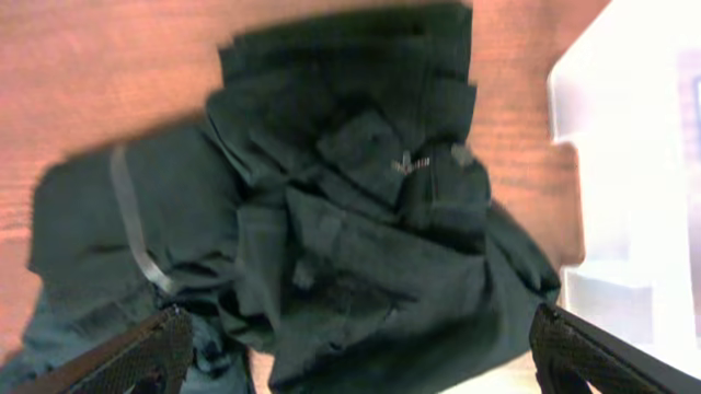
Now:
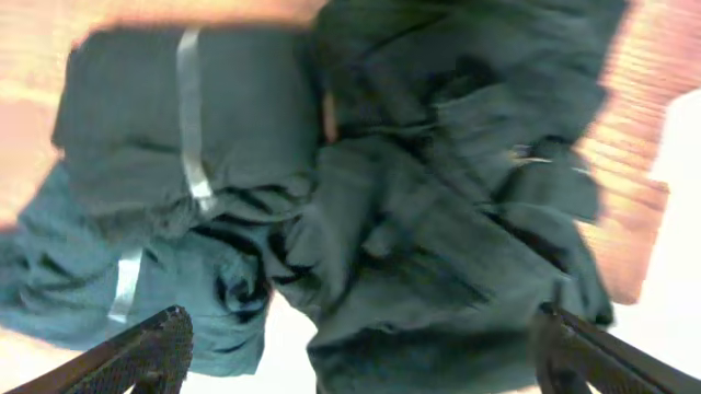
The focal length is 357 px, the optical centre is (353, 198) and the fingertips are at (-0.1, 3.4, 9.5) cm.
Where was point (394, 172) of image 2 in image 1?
[300, 212]
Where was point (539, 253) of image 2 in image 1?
[446, 245]
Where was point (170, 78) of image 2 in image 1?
[109, 188]
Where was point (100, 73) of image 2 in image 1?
[57, 199]
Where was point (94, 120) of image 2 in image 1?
[60, 240]
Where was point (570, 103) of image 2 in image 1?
[443, 106]
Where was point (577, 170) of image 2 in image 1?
[461, 161]
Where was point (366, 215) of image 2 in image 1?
[285, 255]
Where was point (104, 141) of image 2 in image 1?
[71, 255]
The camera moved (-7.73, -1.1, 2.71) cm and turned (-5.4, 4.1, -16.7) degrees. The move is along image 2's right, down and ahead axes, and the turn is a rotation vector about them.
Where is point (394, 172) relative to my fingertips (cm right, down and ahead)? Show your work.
Same point in image 1: (300, 212)
Lens distortion: small
With the camera's turn undone = (300, 212) rotated by (5.4, -4.1, 16.7) degrees = (277, 159)
Disparity in x = 277 - 394 = -117 px
Pixels from centre = 277 - 353 = -76 px
Depth = (focal length * move right - pixels from centre * move ahead) / disparity = (357 * (-7.73) - (-76) * 2.71) / (-117) = (-2759.61 - (-205.96)) / (-117) = -2553.65 / (-117) = 21.8 cm
Right of the camera = (x - centre x) * depth / focal length = (394 - 353) * 21.8 / 357 = 2.5 cm
Down from the camera = (y - centre y) * depth / focal length = (172 - 198) * 21.8 / 357 = -1.6 cm
Offset = (right, down, depth) - fingertips = (2.5, -1.6, 21.8) - (-0.1, 3.4, 9.5) = (2.6, -5.0, 12.3) cm
If I closed now, would that point be between the fingertips? no
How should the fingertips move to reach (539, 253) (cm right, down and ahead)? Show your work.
Same point in image 1: (446, 245)
Lens distortion: small
With the camera's turn undone = (446, 245) rotated by (5.4, -4.1, 16.7) degrees = (407, 232)
Disparity in x = 407 - 539 = -132 px
Pixels from centre = 407 - 353 = 54 px
Depth = (focal length * move right - pixels from centre * move ahead) / disparity = (357 * (-7.73) - 54 * 2.71) / (-132) = (-2759.61 - 146.34) / (-132) = -2905.95 / (-132) = 22.0 cm
Right of the camera = (x - centre x) * depth / focal length = (539 - 353) * 22.0 / 357 = 11.5 cm
Down from the camera = (y - centre y) * depth / focal length = (253 - 198) * 22.0 / 357 = 3.4 cm
Offset = (right, down, depth) - fingertips = (11.5, 3.4, 22.0) - (-0.1, 3.4, 9.5) = (11.6, 0.0, 12.5) cm
If I closed now, would that point be between the fingertips? no
